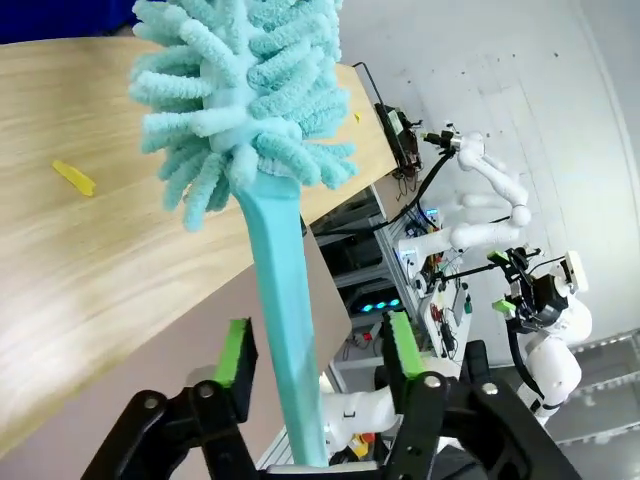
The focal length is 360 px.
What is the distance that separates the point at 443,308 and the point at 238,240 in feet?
6.757

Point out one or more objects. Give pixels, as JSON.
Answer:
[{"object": "handle", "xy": [290, 330]}]

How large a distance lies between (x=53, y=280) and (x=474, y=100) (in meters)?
3.397

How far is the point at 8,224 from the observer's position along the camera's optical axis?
0.125 metres

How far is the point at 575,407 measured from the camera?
2559 mm

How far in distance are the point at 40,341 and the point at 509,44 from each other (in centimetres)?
351.2

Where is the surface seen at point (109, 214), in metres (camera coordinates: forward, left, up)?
(0.177, 0.118, 0.017)

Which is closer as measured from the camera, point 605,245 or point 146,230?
point 146,230

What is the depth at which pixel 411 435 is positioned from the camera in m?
0.082

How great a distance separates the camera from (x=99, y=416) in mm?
404

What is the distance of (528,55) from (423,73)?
1.006m

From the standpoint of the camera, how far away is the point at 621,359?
2.693 meters

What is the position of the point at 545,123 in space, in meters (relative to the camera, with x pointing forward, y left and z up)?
(2.669, -1.983, 1.088)

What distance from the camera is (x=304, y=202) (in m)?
0.339

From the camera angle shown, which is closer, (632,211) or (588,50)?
(588,50)

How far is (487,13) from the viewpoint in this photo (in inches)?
98.86

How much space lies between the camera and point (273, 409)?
2.272 feet
